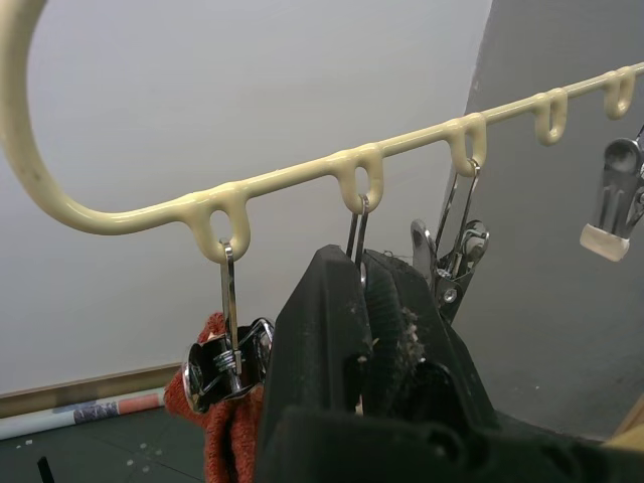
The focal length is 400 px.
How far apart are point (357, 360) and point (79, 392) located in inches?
40.64

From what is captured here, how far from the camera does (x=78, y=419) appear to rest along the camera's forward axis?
88.4 centimetres

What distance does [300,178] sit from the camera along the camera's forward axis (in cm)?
11.2

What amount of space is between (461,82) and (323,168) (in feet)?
2.955

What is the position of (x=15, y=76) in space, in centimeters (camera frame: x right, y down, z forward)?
(-6.6, -3.5, 8.3)

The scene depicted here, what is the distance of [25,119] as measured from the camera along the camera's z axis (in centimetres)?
8.7

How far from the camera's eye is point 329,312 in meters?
0.069

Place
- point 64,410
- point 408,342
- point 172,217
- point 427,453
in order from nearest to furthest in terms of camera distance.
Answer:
point 427,453 < point 408,342 < point 172,217 < point 64,410

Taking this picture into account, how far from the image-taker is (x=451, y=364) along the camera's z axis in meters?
0.064

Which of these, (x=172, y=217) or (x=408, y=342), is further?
(x=172, y=217)

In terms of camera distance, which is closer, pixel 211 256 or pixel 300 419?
pixel 300 419

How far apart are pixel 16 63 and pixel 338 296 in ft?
0.274

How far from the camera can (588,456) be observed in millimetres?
48

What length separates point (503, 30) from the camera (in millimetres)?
790

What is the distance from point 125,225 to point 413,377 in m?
0.076

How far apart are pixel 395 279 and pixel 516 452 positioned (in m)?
0.038

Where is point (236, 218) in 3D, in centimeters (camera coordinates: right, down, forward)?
(-2.3, -0.6, 10.5)

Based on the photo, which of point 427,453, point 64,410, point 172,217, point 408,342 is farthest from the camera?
point 64,410

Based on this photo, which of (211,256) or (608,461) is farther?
(211,256)

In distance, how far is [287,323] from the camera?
0.245 feet

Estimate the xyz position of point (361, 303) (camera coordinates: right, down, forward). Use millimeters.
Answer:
(7, 11, 73)

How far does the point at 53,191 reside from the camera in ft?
0.301
